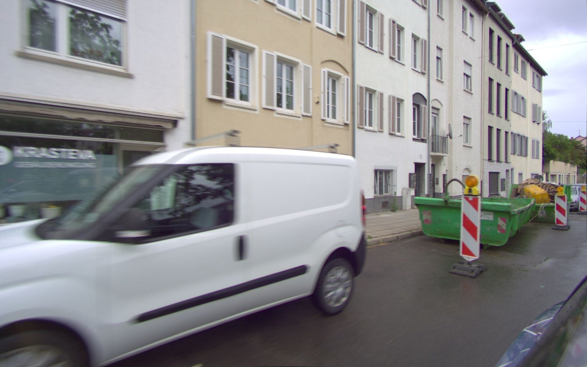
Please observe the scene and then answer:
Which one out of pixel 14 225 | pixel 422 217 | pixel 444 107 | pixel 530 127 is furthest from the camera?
pixel 530 127

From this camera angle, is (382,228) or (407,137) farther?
(407,137)

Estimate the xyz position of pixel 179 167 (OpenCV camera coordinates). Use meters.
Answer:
(-0.89, -0.10, 2.44)

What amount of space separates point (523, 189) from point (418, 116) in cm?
556

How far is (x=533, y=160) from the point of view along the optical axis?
96.3 feet

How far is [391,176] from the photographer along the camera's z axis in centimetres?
1387

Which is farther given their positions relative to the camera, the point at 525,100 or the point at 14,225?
the point at 525,100

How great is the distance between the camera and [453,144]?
57.2 ft

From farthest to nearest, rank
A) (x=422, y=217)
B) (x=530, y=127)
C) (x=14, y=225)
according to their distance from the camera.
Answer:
(x=530, y=127)
(x=422, y=217)
(x=14, y=225)

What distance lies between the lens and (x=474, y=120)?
63.8ft

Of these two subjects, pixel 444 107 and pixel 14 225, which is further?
pixel 444 107

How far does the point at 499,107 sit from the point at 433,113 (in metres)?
9.63

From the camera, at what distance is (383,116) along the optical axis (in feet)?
43.0

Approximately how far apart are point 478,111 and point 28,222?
23126mm

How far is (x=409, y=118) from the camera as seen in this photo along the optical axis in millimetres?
14482

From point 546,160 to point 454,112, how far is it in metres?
27.3

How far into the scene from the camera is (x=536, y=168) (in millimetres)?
30008

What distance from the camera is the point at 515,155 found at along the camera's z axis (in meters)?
25.4

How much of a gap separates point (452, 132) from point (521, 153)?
15141 mm

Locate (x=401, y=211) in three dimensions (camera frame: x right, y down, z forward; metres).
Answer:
(4.93, 1.32, 13.33)

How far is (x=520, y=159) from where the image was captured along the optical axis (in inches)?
1037

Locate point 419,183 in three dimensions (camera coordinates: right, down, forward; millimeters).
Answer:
(6763, 177, 15767)

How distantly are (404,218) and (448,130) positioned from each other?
8.85m
